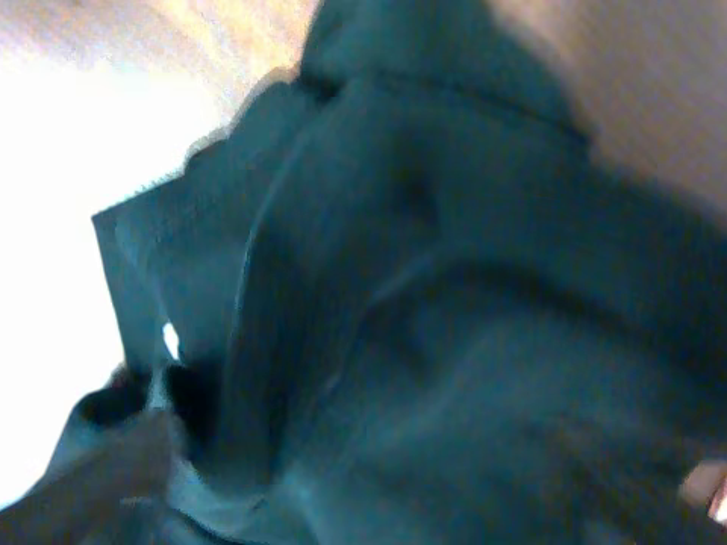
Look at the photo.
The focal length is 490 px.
What is the distance between the camera and the surface at 353,288? No need to be exact. Answer in a sentence.
Along the camera's viewing axis, the surface at 353,288 is 194 millimetres out.

What is the distance between the camera and the surface at 573,495? No need to be exact. Answer in a sentence.
Along the camera's viewing axis, the surface at 573,495 is 82 millimetres out.

What is the distance between the camera and the surface at 187,350? No need to be exact. Answer in a sentence.
Along the camera's viewing axis, the surface at 187,350 is 178 millimetres out.

